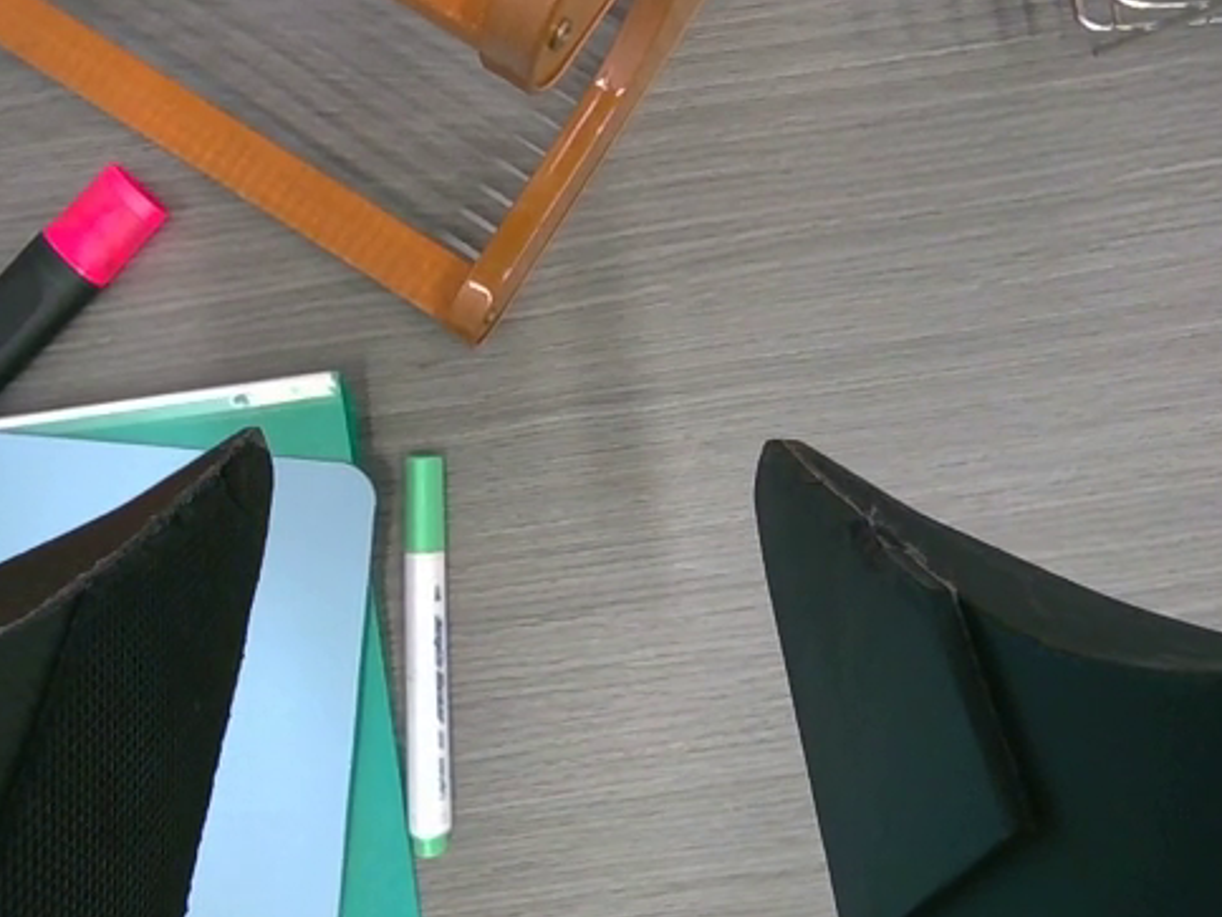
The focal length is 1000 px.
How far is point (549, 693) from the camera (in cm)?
31.4
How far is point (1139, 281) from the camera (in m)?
0.324
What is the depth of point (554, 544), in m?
0.319
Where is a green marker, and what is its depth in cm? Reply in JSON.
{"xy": [427, 478], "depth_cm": 31.3}
